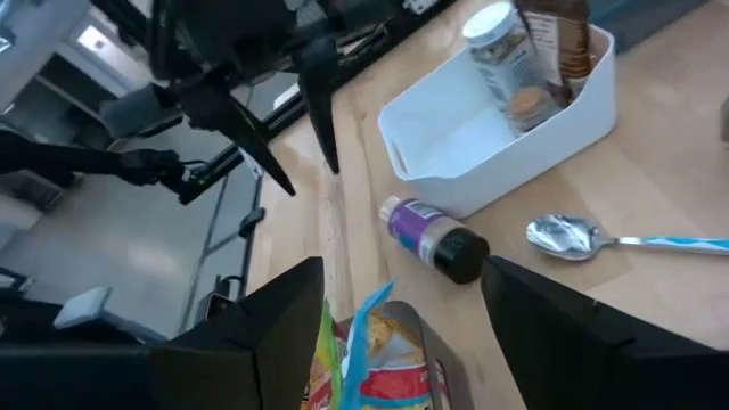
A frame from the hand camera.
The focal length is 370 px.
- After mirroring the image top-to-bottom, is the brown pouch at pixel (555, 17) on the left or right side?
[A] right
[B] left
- A
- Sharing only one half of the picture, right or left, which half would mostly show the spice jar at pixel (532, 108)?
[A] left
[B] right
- B
